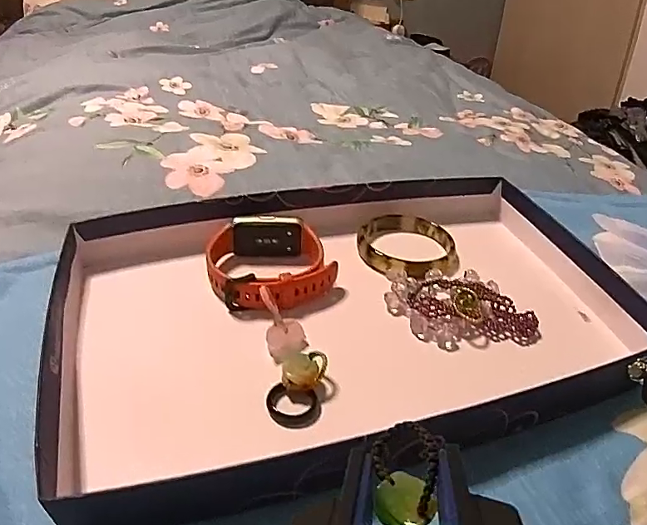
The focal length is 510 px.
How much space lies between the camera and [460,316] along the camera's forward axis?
0.258m

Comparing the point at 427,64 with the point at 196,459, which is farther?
the point at 427,64

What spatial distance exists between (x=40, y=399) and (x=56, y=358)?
0.113ft

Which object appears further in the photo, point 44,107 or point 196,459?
point 44,107

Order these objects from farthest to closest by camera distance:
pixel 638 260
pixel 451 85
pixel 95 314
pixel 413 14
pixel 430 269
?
pixel 413 14 → pixel 451 85 → pixel 638 260 → pixel 430 269 → pixel 95 314

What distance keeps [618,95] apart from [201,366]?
2.108 metres

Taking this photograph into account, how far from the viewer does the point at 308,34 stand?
1.560m

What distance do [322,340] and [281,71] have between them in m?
0.960

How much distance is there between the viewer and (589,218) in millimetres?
384

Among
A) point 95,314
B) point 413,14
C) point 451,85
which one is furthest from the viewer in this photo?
point 413,14

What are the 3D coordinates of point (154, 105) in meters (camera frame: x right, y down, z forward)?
(-0.267, -0.247, 0.745)

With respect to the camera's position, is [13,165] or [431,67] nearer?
[13,165]

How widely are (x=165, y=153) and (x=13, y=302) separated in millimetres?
321

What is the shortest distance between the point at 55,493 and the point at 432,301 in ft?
0.661

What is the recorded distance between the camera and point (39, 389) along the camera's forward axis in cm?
17.5

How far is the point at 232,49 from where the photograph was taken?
51.66 inches

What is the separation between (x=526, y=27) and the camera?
7.337 feet

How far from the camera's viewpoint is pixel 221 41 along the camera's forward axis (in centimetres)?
144.3

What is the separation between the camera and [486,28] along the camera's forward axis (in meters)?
2.451

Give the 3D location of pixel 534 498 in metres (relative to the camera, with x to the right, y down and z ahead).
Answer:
(0.083, 0.094, 0.177)

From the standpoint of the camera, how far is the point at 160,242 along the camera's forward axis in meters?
0.302

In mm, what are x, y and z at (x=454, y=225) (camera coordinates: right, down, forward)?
(93, -28, 358)

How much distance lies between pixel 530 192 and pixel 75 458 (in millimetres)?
376
